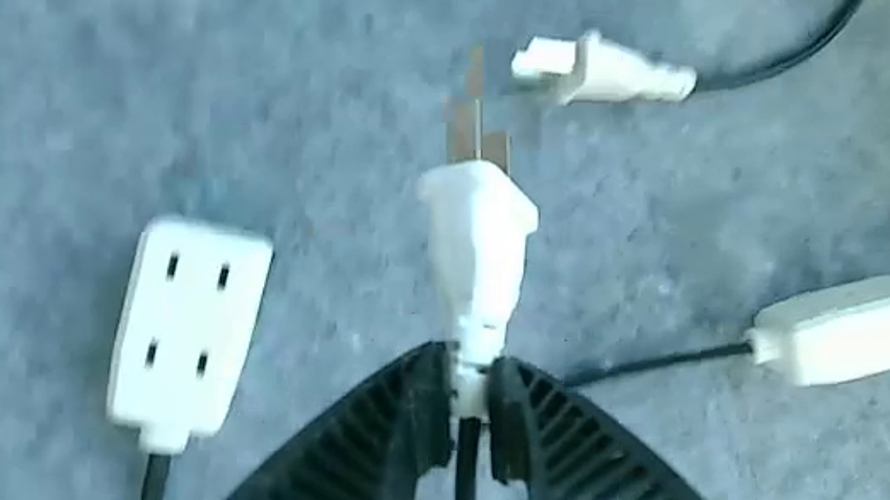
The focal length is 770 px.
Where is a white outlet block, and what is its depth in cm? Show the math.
Pixel: (188, 325)
Edge pixels: (154, 455), (211, 225)
Apparent span = √((211 − 154)² + (455 − 225)²) = 237 px
Real span ≈ 6.0 cm
Depth = focal length × real span / apparent span = 770 × 6.0 / 237 = 19.5 cm
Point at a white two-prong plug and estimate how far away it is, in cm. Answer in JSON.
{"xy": [478, 234], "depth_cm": 13.3}
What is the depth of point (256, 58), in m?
0.202
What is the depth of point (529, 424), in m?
0.109
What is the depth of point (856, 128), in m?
0.245
